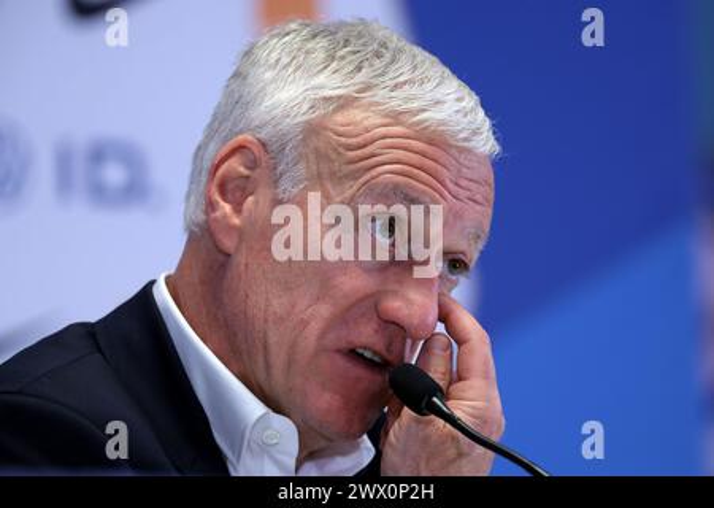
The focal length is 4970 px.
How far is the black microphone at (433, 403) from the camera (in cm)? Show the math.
Opposite edges: (397, 365), (533, 476)
Actual size across the view: about 10.1 cm
Size in the image = sqrt((533 - 397)^2 + (476 - 365)^2) = 176 px
Distance = focal length * actual size / size in the image = 4970 * 10.1 / 176 = 285.2 cm
